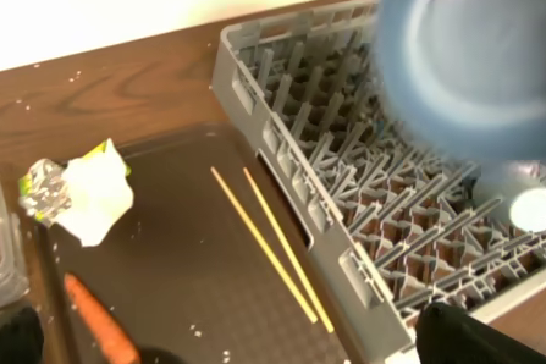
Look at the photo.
claw tip to the crumpled foil ball @ [45, 185] distance - 0.411 m.
sideways offset of the small orange carrot @ [100, 330] from fingertips - Left by 0.134 m.
the small orange carrot @ [100, 330] offset from the gripper tips along pointing direction - 0.231 m.
the large dark blue round plate @ [497, 64] lateral side relative to the gripper - Right.
Euclidean distance to the dark brown serving tray @ [202, 283] from fingertips - 0.387 m.
the crumpled white napkin @ [100, 197] left/right of gripper - Left.
the large dark blue round plate @ [497, 64] vert. offset from the gripper axis, wrist cam - Up by 0.024 m.
